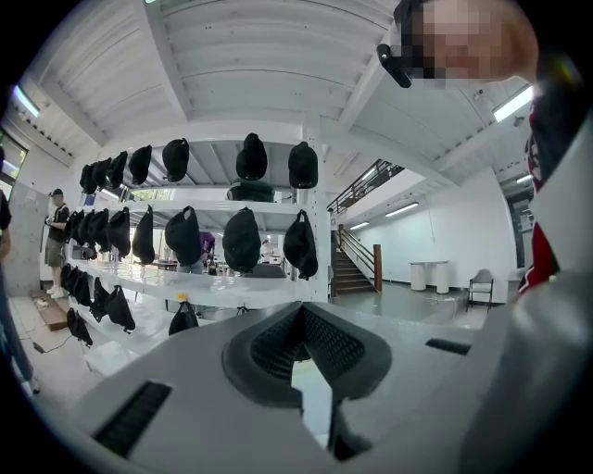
Q: What is the depth value of the surface at (410,188)? Measure in feet.
A: 8.4ft
Q: Is the gap between the camera and the surface at (399,180) smaller than 5ft?
A: no
Q: 1ft — is the surface at (217,284) closer than that to the camera?
A: no
Q: How far away does the surface at (279,228) sit from the point where this was shot? Measure in feet.
A: 3.5ft
